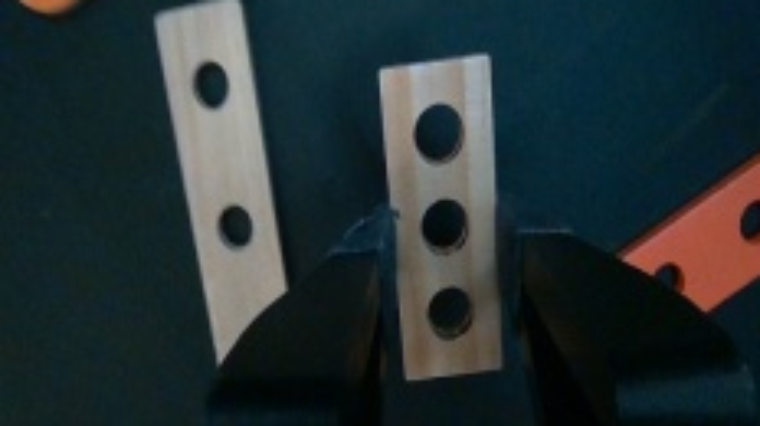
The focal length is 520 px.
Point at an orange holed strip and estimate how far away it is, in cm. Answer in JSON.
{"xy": [751, 214], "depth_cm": 18.7}
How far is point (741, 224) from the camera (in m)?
0.19
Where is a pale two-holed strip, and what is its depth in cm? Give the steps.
Position in the image: (224, 175)
Endpoints: (186, 186), (267, 172)
Span in pixels = √((267 − 186)² + (186 − 172)²) = 82 px
Actual span ≈ 2.8 cm
Depth = focal length × actual span / span in pixels = 520 × 2.8 / 82 = 17.8 cm
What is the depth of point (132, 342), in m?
0.18
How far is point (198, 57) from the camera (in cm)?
17.1
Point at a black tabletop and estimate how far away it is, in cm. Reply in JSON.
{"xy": [692, 44], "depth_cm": 17.8}
